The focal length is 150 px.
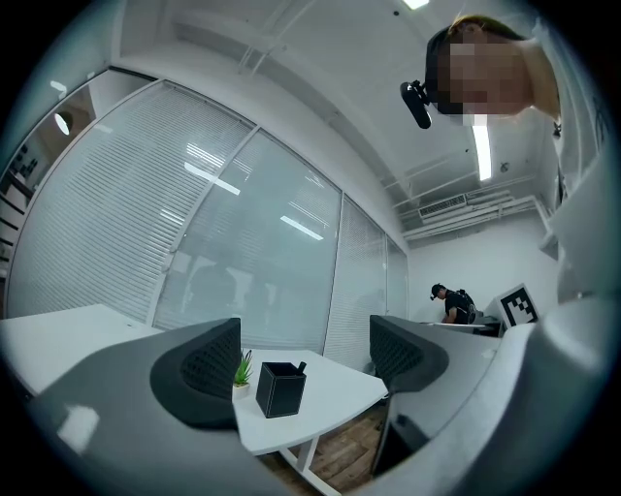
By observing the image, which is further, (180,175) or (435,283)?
(435,283)

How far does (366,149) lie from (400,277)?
2262 millimetres

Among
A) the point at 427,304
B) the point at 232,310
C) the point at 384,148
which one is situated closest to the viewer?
the point at 232,310

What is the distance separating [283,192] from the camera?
1050 mm

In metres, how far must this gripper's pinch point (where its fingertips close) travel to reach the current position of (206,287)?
0.743

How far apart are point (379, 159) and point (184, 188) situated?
2741 millimetres

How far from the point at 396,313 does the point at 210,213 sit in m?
2.546

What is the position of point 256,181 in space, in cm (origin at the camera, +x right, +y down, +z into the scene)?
(-36.6, -45.5, 92.1)

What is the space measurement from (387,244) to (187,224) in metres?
2.397

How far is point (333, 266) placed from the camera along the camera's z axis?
122.3cm

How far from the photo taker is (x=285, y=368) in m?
0.324

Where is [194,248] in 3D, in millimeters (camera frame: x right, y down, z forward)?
(-576, 4, 619)

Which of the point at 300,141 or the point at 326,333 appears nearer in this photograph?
the point at 326,333

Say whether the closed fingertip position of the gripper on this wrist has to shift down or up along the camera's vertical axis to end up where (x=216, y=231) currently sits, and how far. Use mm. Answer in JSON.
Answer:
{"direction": "up", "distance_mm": 143}

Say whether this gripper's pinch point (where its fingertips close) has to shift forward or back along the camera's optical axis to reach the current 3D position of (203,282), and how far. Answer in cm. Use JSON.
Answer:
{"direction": "forward", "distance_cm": 50.6}

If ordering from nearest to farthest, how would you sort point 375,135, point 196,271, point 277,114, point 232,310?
1. point 196,271
2. point 232,310
3. point 277,114
4. point 375,135

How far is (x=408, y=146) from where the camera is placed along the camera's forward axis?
1.791 metres

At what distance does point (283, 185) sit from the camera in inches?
41.96

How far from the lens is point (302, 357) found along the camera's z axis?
71.4 cm

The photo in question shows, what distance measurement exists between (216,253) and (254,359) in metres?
0.552

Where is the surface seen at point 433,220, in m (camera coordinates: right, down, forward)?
(2.415, -0.538, 2.347)

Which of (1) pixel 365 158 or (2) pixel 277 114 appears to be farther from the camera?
(1) pixel 365 158

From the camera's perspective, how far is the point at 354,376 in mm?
529

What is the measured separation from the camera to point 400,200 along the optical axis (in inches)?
110.89

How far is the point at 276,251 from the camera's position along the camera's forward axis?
91.5 centimetres

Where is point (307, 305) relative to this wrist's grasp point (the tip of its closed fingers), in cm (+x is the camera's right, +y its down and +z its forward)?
(-2.9, 35.1, 86.5)

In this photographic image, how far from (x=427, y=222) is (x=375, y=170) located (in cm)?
144.3
